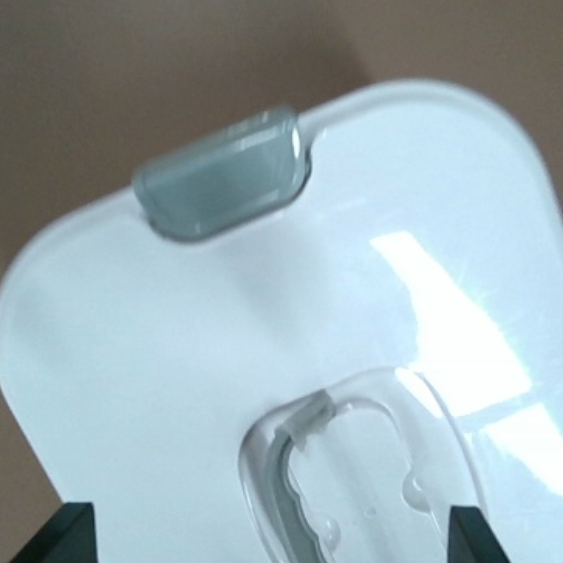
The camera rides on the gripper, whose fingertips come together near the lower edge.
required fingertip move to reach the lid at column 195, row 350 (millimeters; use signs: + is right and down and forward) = [-36, -39, +85]
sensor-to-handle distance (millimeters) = 270
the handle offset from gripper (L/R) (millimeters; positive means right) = +7
